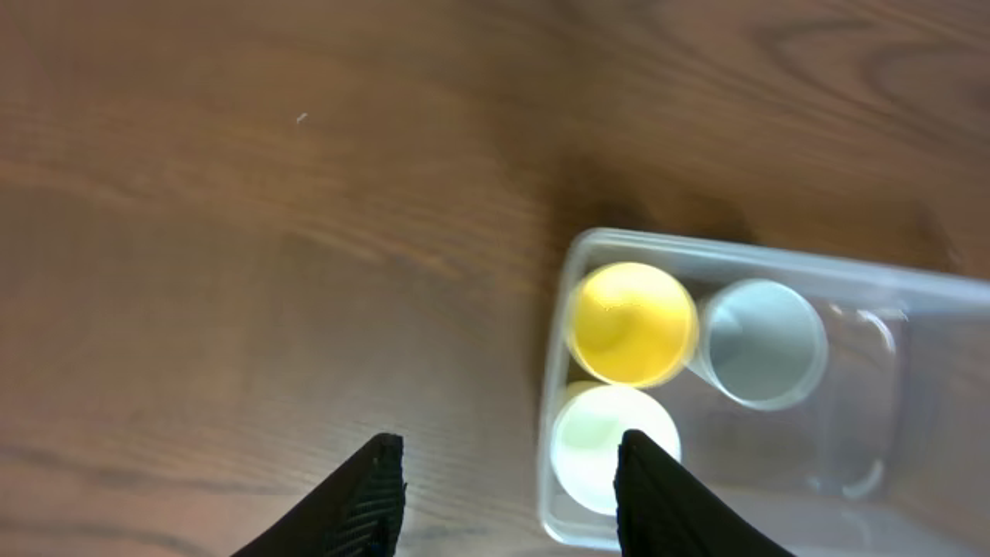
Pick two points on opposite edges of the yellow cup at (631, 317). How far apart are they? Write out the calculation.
True size ≈ 7.6 cm
Opposite edges: (631, 263), (631, 386)
Size in the image = 386 − 263 = 123 px
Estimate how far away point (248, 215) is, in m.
0.378
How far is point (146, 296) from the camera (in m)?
0.370
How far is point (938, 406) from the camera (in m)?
0.411
